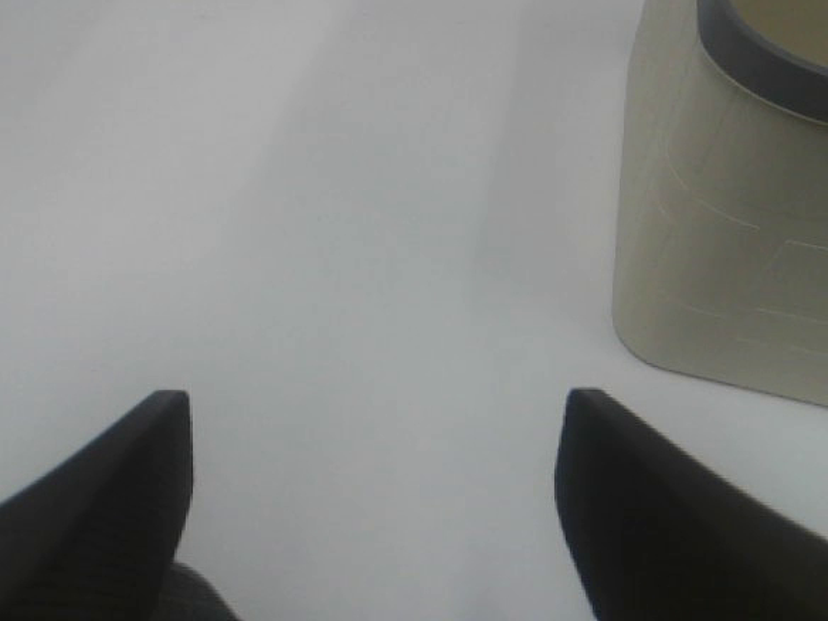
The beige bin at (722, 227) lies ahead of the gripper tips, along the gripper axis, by 19 cm.
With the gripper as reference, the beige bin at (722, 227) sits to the right.
